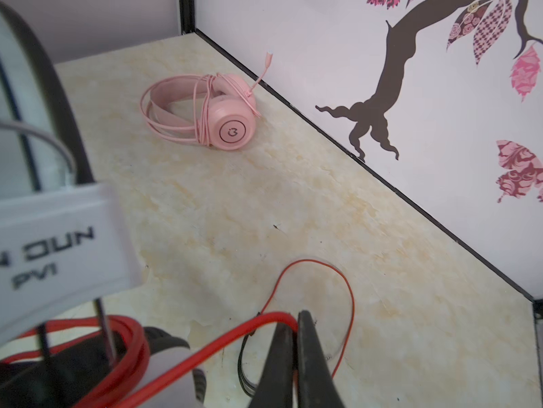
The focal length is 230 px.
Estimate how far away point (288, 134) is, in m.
0.57
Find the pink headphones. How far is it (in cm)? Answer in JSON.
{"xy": [223, 128], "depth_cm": 42.9}
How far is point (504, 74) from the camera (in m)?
0.41
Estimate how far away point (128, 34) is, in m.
0.59
